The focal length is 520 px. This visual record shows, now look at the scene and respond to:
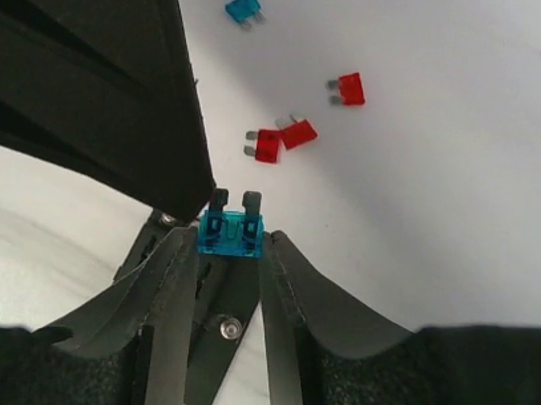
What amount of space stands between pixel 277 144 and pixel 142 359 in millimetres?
229

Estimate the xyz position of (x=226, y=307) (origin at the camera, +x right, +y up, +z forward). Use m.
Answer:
(-0.023, -0.053, 0.268)

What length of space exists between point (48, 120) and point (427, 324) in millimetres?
233

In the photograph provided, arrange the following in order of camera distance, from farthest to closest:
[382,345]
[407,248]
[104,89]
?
[407,248]
[104,89]
[382,345]

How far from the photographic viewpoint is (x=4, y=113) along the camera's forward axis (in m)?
0.104

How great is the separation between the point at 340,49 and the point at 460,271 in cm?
14.1

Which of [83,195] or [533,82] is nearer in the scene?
[83,195]

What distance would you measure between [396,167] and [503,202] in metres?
0.063

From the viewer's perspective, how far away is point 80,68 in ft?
0.344

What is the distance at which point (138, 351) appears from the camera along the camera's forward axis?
67mm

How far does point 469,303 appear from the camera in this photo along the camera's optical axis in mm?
289

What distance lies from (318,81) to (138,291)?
228 mm

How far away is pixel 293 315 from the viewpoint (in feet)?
0.283

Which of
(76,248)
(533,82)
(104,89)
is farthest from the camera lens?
(533,82)

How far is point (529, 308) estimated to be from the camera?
29.2 centimetres

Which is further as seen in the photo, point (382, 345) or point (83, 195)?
point (83, 195)

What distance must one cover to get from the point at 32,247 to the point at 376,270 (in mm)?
182

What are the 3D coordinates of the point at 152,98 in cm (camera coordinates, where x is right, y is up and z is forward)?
(-2.6, 2.3, 11.3)

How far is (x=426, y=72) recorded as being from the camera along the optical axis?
0.308 meters

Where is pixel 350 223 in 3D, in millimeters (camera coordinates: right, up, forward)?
(43, -11, 288)

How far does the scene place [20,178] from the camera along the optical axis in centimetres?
27.0

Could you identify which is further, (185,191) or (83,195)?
(83,195)

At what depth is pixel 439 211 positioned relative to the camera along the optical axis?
11.61 inches
